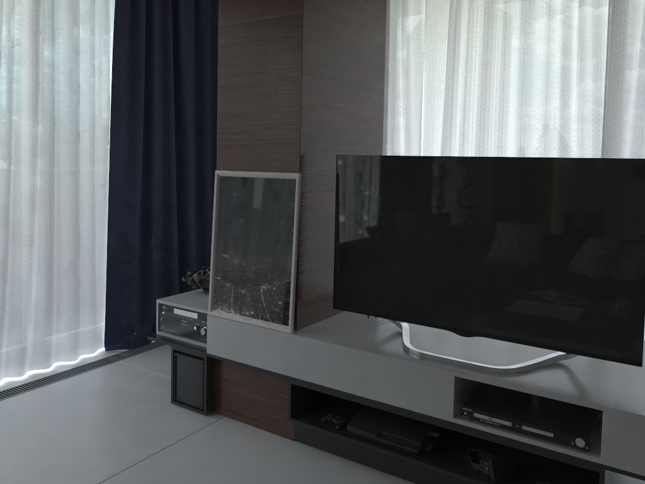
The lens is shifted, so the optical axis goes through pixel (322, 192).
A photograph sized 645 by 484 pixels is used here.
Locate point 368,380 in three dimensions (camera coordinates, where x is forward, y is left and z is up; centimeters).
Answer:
(222, -18, -75)

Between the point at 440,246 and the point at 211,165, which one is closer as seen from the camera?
the point at 440,246

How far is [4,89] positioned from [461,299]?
2.61m

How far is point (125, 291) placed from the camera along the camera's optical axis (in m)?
3.69

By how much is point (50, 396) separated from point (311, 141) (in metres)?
1.94

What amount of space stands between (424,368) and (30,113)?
2514mm

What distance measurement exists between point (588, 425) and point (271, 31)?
1.99m

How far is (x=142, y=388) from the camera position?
304 centimetres

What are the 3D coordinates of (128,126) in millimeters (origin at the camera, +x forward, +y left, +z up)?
(3670, 1282, 435)

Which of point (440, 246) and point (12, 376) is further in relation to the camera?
point (12, 376)

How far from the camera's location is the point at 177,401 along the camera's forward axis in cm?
284

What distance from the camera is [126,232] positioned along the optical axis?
3.68 m

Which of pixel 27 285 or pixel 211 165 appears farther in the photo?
pixel 211 165

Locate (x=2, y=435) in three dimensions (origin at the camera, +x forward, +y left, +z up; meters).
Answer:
(2.49, 1.43, -1.09)

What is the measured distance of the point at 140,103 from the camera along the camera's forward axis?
369cm

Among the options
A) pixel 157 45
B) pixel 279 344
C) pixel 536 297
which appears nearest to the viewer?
pixel 536 297

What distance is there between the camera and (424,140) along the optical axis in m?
3.71

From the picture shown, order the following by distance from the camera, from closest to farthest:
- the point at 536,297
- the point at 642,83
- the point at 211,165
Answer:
1. the point at 536,297
2. the point at 642,83
3. the point at 211,165

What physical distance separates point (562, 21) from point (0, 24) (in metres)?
3.09

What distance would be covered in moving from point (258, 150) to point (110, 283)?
67.1 inches

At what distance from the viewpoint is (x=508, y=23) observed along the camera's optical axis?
3400mm

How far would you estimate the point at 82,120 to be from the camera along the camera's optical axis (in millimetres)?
3439

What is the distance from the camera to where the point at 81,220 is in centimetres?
346
